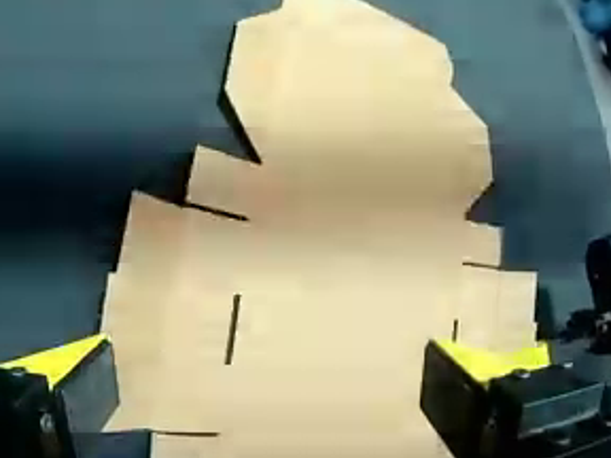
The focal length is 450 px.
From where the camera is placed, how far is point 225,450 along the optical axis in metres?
0.255

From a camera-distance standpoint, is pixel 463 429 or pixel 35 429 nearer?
pixel 35 429

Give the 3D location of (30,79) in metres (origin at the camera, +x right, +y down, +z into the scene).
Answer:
(-0.164, -0.087, 0.220)

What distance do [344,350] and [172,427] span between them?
13.0cm

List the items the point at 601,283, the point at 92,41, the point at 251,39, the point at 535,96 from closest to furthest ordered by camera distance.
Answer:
the point at 92,41 < the point at 251,39 < the point at 601,283 < the point at 535,96

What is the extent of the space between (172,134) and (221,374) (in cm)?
15.2

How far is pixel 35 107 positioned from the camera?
0.221m

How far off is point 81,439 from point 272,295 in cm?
20.7

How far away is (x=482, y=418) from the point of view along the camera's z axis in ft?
0.268

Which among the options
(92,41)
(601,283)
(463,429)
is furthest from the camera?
(601,283)

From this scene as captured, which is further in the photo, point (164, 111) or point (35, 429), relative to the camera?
point (164, 111)

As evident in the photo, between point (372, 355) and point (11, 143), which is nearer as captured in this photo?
point (11, 143)

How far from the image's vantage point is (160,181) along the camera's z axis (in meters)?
0.259

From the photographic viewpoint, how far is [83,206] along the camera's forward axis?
0.762 ft

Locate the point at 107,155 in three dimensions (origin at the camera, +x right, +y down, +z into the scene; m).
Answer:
(-0.116, -0.042, 0.242)

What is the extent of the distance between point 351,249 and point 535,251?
273 mm

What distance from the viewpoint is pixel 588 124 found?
24.89 inches

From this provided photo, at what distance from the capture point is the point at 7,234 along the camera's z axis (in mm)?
207

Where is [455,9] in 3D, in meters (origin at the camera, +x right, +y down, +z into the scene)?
(0.180, -0.252, 0.459)

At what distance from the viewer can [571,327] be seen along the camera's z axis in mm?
364

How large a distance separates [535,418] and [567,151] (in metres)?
0.610

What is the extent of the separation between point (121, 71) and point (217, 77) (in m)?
0.066

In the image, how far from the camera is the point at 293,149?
12.16 inches
